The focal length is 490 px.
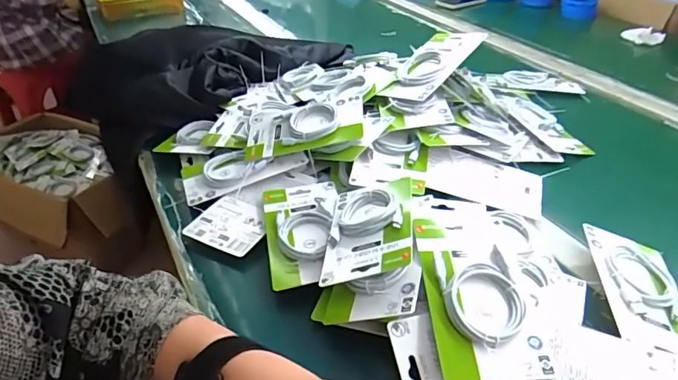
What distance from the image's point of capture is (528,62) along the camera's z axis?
1098 millimetres

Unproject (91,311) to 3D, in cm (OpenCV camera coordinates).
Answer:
(-16.3, 8.0, 32.2)

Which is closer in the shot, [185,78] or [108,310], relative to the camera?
[108,310]

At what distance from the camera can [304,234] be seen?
606 mm

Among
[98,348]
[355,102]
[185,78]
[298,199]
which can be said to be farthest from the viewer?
[185,78]

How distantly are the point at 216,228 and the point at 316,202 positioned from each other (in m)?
0.13

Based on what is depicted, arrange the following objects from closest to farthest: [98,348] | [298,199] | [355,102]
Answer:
[98,348] → [298,199] → [355,102]

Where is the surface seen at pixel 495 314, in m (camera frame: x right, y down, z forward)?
(0.147, 0.117, 0.458)

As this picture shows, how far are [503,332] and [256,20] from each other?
4.968 feet

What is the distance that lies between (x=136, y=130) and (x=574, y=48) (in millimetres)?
1153

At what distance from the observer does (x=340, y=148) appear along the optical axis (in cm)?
69.7

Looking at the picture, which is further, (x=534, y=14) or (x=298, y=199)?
(x=534, y=14)

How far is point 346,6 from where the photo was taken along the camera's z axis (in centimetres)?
186.9

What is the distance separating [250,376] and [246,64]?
80.4cm

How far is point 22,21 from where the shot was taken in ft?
6.08

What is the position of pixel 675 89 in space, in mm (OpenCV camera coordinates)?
(813, -244, 1181)

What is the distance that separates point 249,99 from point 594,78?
70.7 centimetres

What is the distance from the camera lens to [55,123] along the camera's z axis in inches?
72.49

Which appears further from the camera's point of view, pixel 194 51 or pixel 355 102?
pixel 194 51

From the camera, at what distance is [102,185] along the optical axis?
4.726ft

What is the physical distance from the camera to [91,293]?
1.085 feet

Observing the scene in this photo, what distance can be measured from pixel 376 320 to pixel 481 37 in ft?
1.63

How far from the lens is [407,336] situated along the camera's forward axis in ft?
1.51
